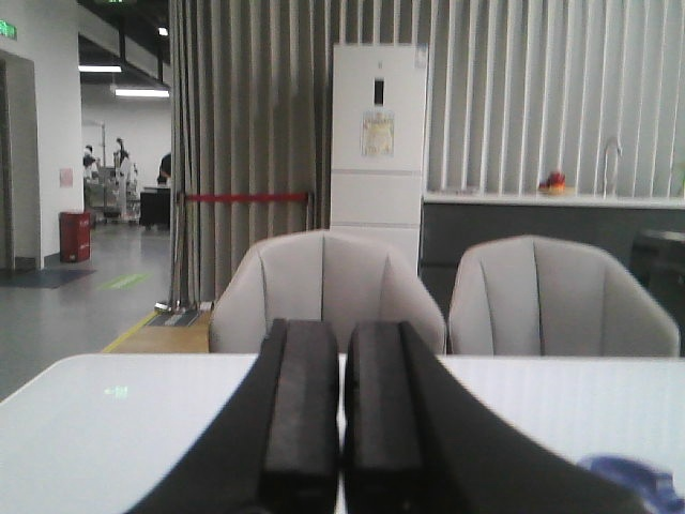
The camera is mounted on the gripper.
- camera-to-point at x=241, y=291 distance: 107.7 cm
- the point at x=208, y=357 vs the point at x=482, y=330 farther: The point at x=482, y=330
- the point at x=321, y=486/the point at x=645, y=301 closer to camera: The point at x=321, y=486
- the point at x=592, y=288 depth: 118.0 cm
- the point at x=624, y=314 z-depth: 113.3 cm
- line length the point at x=624, y=314 to the point at x=482, y=330: 30.5 cm
- d(the point at x=592, y=288, the point at x=241, y=291): 77.2 cm
